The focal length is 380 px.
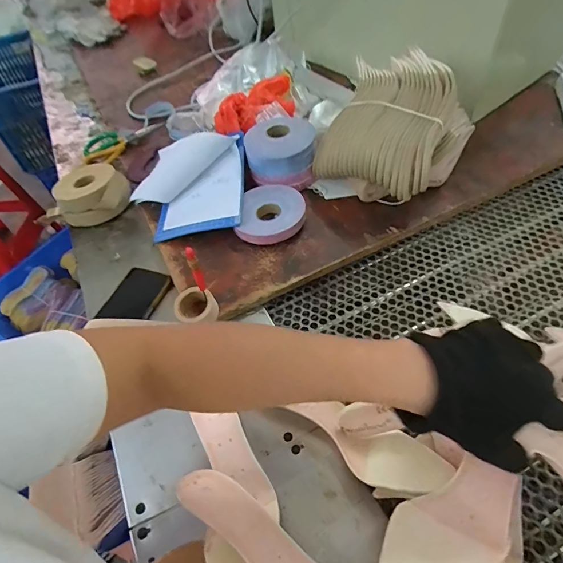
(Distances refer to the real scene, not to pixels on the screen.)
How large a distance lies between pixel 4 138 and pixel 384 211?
5.026 feet

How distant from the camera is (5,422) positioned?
196 mm

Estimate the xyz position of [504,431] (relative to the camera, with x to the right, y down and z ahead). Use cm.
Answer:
(14.9, 10.1, 24.9)

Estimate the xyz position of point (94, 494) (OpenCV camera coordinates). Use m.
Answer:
(-0.474, 0.542, 0.937)

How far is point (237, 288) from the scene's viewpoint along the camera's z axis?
537mm

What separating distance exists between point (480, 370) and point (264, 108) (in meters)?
0.579

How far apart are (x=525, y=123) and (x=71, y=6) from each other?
4.748 feet

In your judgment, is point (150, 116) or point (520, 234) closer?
point (520, 234)

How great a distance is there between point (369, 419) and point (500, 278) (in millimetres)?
318

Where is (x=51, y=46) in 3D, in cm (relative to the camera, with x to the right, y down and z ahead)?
(-83.3, -84.7, 139.6)

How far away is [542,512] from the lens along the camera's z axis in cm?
37.3

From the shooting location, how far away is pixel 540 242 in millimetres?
589

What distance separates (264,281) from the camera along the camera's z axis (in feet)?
1.757

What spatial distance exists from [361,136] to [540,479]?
1.576 feet

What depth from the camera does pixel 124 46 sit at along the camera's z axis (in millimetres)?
1189

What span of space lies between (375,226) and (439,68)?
232 millimetres

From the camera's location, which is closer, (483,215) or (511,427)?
(511,427)

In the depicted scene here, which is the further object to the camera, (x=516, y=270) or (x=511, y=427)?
(x=516, y=270)

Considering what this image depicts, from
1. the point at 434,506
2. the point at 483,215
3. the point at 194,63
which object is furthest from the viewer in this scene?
the point at 194,63

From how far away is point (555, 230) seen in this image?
600mm

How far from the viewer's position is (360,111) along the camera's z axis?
1.921ft

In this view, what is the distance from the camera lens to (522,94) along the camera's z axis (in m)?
0.774

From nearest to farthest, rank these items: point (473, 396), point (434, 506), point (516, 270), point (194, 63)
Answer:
point (473, 396) < point (434, 506) < point (516, 270) < point (194, 63)
